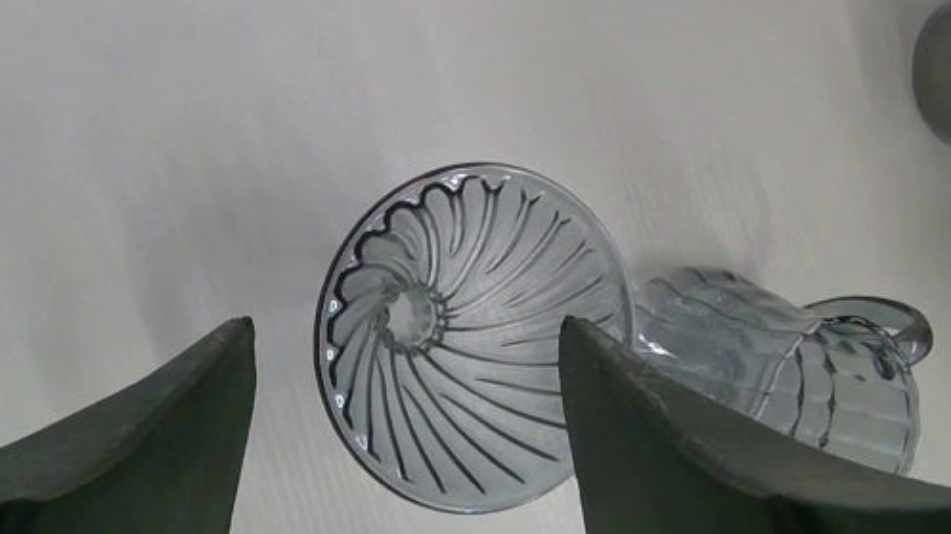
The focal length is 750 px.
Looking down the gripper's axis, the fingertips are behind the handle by 81 millimetres.
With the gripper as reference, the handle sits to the right.
